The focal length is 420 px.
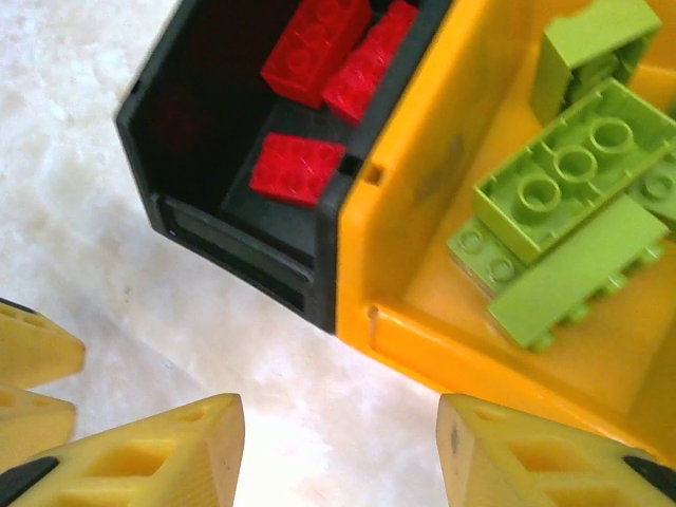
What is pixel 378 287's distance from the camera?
0.158m

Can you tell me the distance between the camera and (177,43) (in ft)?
0.595

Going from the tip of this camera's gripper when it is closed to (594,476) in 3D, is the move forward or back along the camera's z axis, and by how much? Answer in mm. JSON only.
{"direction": "back", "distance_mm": 35}

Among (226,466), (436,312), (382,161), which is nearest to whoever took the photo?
(226,466)

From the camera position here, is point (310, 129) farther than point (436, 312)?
Yes

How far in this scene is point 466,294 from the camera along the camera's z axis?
0.185 meters

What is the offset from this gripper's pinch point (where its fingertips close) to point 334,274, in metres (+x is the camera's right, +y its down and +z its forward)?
(-0.002, -0.030, 0.056)

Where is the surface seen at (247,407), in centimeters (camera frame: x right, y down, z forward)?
(-4.7, 7.7, 21.4)

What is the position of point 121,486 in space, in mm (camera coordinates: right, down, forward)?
(-30, 32, 57)

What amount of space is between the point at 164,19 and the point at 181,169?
172 mm

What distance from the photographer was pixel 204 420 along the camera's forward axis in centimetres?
7.6

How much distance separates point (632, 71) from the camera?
0.526ft

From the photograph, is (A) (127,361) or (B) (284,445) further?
(A) (127,361)

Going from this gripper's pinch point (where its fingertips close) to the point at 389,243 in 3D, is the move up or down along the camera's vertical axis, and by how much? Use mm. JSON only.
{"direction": "up", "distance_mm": 40}

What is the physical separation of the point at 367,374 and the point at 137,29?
12.13 inches

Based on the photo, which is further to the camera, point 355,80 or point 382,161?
point 355,80

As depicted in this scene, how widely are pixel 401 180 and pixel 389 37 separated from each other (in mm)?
112

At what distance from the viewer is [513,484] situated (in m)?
0.057

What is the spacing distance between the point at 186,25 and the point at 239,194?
90 millimetres

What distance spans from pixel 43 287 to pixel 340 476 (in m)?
0.240

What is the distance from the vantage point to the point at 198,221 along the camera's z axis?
196 mm

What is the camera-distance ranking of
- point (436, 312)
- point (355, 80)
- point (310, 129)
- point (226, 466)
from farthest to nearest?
point (310, 129) > point (355, 80) > point (436, 312) > point (226, 466)

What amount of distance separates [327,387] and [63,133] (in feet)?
0.933

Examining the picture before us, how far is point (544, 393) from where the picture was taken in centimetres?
13.0

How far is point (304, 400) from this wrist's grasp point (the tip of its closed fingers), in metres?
0.117

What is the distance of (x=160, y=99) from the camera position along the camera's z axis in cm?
18.5

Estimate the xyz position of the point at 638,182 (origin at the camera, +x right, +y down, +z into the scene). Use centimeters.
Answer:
(11.3, -2.8, 15.4)
